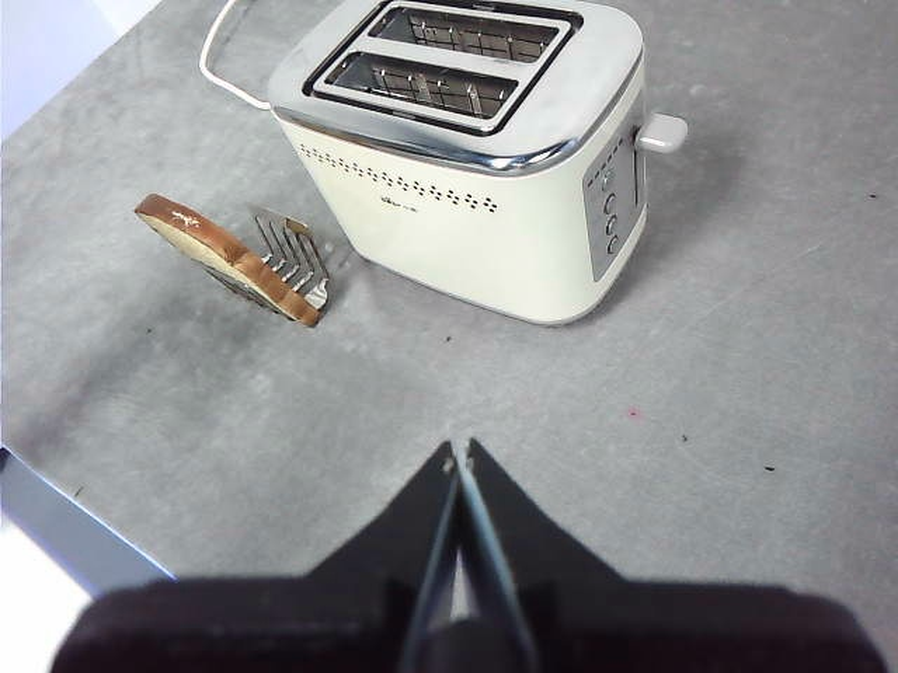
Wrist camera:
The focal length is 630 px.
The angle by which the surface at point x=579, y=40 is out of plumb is 86 degrees.
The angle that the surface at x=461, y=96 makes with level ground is 77 degrees.
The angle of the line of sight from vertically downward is 36 degrees.
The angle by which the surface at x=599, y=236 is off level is 90 degrees.
